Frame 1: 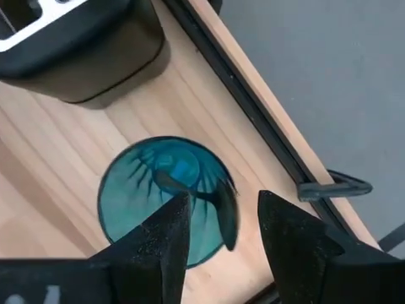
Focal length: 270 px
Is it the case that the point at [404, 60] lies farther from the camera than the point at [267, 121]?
Yes.
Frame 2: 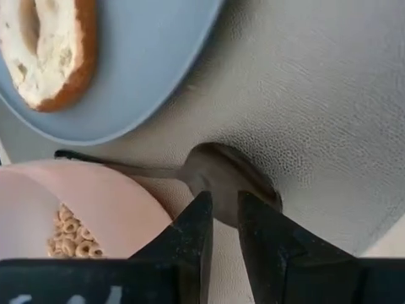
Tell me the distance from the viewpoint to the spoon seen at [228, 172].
Close to 13.9 cm.
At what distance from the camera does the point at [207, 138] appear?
The camera is 15.2 cm from the point at [207, 138].
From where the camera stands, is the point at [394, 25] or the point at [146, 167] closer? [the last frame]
It looks like the point at [394, 25] is nearer.
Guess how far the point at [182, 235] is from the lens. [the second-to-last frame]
I'd say 8.5 cm.
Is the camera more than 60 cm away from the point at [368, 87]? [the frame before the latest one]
Yes.
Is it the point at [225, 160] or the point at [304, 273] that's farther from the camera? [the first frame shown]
The farther one is the point at [225, 160].
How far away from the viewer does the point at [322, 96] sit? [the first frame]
Depth: 122.4 cm.
